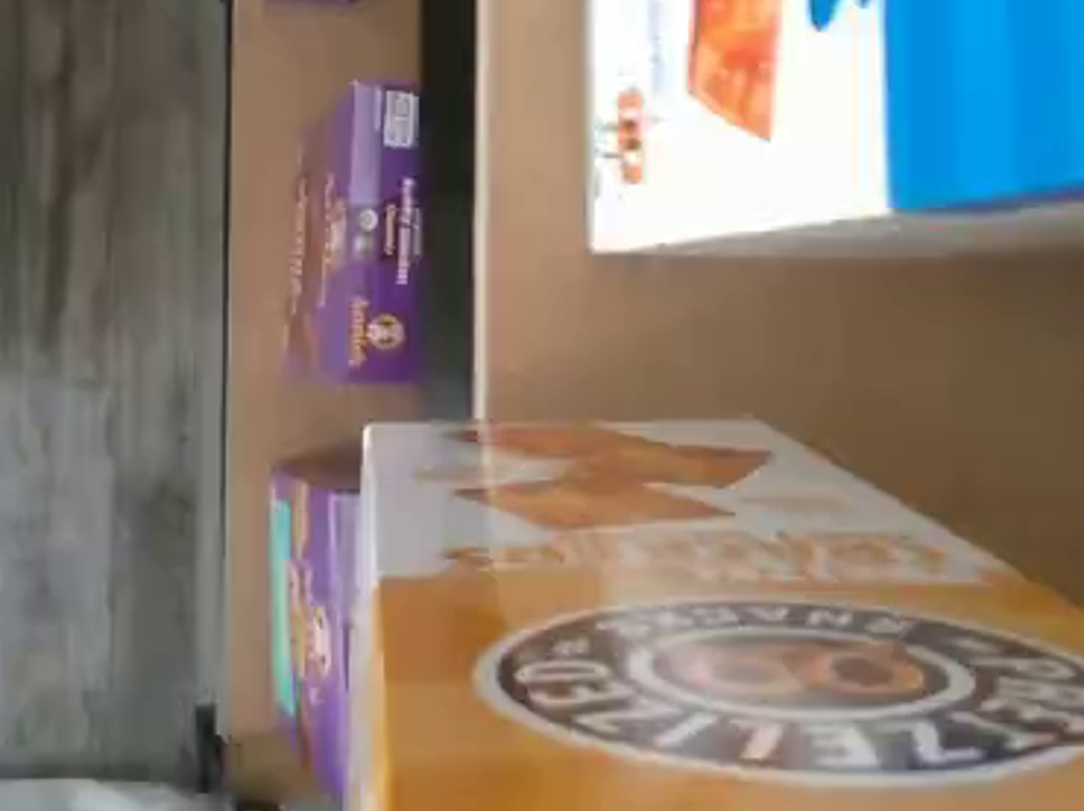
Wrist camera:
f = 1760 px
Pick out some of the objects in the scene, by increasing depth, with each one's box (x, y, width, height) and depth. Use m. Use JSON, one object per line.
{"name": "purple snack box", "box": [287, 82, 135, 302], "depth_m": 0.787}
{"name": "purple snack box", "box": [270, 445, 90, 354], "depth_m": 0.818}

